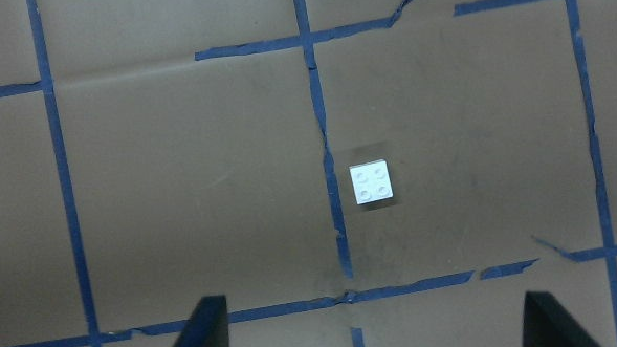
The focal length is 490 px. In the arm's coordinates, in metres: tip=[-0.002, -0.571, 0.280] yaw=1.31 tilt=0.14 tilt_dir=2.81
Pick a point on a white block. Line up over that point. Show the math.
White block: pixel (371, 181)
Where the gripper would land: (349, 201)
Error right in the image ≈ 0.019 m
Error up in the image ≈ 0.019 m
Image right, in the arm's axes = (cos(yaw), sin(yaw)) = (cos(1.31), sin(1.31)) = (0.258, 0.966)
Image up, in the arm's axes = (-sin(yaw), cos(yaw)) = (-0.966, 0.258)
Move = error right × image right + error up × image up = 0.019 × (0.258, 0.966) + 0.019 × (-0.966, 0.258) = (-0.013, 0.023) m
New position = tip + move = (-0.002, -0.571) + (-0.013, 0.023) = (-0.015, -0.548) m
Length of the move = √((-0.013)² + 0.023²) = 0.026 m
Lined up before the move (within 0.02 m)? 0.026 ≥ 0.02, so no
